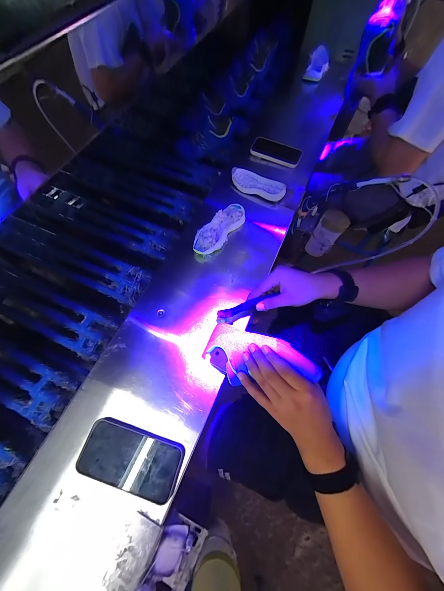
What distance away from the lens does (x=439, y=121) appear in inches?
17.85

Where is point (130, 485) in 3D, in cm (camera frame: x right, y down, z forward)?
(-14.5, 29.9, 32.9)

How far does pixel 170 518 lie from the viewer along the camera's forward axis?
0.356 m

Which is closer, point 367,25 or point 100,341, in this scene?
point 100,341

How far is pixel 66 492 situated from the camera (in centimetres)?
33.7

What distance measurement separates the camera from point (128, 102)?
78.2 cm

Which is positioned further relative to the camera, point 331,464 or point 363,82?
point 363,82

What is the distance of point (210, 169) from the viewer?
699mm

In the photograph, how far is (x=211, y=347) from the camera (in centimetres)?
38.1

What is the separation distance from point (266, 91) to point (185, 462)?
123.6cm

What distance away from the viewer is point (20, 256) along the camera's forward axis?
559 mm

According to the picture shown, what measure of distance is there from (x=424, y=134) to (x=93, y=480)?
0.951 meters

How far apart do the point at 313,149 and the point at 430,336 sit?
80.8cm

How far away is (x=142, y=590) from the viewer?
289 millimetres

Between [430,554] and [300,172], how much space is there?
1048 millimetres

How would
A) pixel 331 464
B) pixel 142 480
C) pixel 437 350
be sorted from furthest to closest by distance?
pixel 142 480
pixel 331 464
pixel 437 350

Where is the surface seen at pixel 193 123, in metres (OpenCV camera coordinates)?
(-0.098, -0.584, 0.708)

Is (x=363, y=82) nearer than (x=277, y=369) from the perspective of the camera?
No

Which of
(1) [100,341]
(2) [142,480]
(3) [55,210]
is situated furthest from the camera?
(3) [55,210]

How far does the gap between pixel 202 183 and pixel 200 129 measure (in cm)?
16.9

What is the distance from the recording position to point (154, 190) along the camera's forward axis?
658 mm

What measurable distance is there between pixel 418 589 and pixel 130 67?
1365mm

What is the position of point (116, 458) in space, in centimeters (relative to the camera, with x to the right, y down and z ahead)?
(-17.5, 26.9, 34.4)
